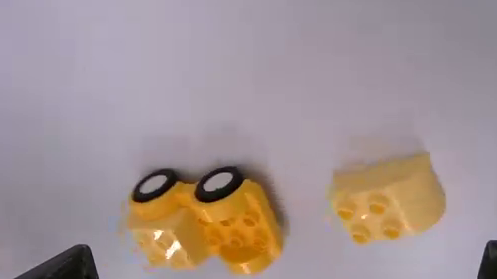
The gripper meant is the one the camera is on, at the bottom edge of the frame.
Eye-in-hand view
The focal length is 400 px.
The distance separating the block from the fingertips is 93 millimetres.
